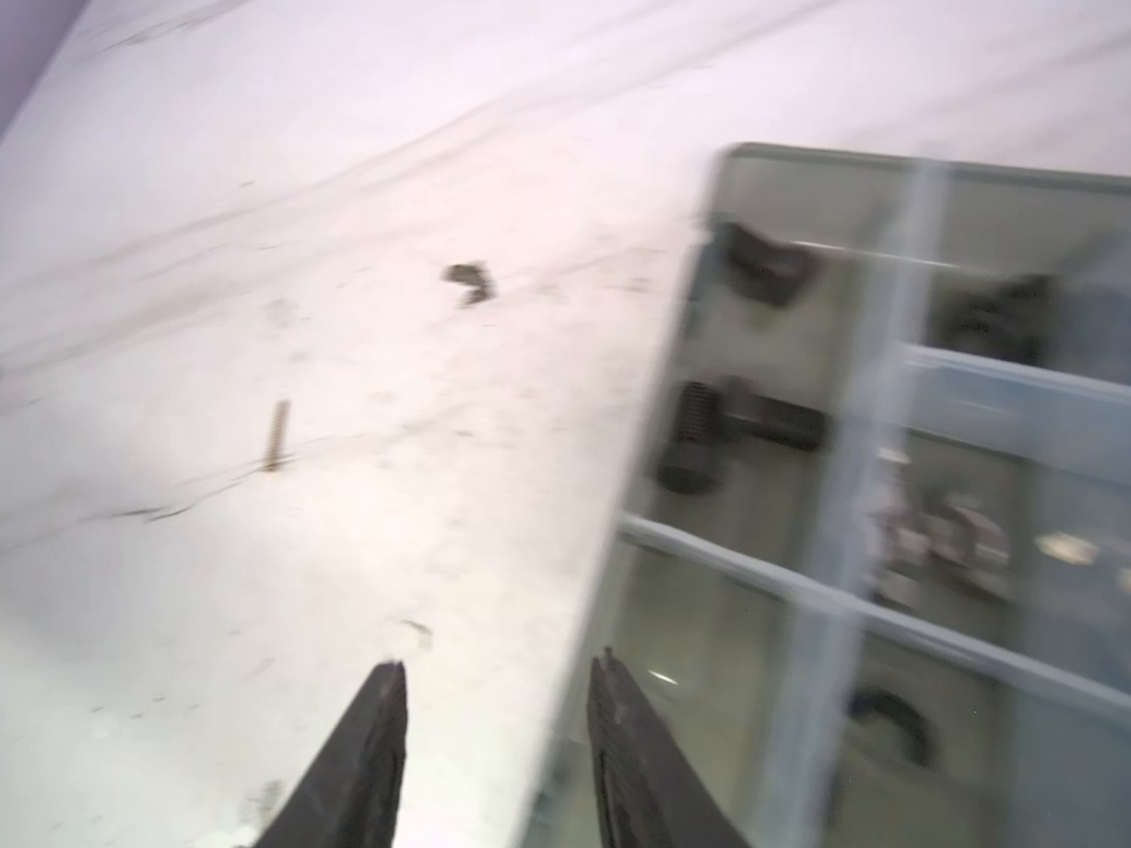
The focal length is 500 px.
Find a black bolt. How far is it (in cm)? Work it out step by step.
Location: (688, 467)
Opposite edges: (687, 382), (687, 493)
Size in the image = 493 − 382 = 111 px
True size ≈ 4.2 cm
Depth = focal length × true size / size in the image = 500 × 4.2 / 111 = 18.9 cm
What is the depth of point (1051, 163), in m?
0.210
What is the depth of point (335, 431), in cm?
26.2
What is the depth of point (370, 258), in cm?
29.5
